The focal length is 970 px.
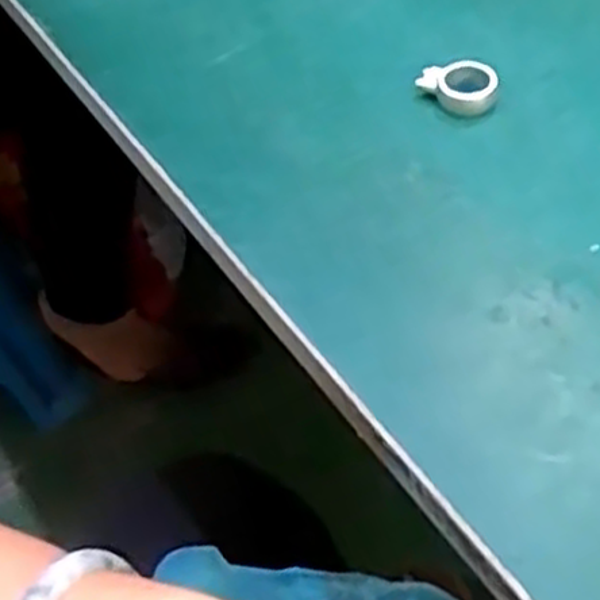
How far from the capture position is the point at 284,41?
45.0cm

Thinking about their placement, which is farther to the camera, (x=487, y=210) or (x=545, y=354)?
(x=487, y=210)

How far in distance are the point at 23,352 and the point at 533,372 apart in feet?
2.986

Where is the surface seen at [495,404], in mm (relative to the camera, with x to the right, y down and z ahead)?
(63, 33, 312)

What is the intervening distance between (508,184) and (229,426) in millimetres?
890

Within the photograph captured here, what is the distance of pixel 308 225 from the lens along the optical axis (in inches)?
14.66

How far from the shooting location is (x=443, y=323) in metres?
0.334

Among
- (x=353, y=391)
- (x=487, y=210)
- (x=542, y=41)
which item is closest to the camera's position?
(x=353, y=391)

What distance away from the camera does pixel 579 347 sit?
0.324 metres

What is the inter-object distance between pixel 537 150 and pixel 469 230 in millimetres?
54

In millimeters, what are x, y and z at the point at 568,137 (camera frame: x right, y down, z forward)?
(112, -68, 391)

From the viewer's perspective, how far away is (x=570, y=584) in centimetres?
27.2

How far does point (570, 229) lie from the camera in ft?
1.163

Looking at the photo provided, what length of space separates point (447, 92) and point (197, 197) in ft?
0.379

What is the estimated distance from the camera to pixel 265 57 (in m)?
0.445

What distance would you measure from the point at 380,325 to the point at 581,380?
70mm

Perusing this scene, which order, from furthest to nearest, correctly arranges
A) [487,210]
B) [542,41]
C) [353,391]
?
[542,41]
[487,210]
[353,391]

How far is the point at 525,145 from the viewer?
385 mm

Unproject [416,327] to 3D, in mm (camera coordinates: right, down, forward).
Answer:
(41, 9, 335)

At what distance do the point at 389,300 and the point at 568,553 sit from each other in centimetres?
10.7

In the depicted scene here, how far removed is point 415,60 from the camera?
0.424 m

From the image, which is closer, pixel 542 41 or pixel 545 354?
pixel 545 354
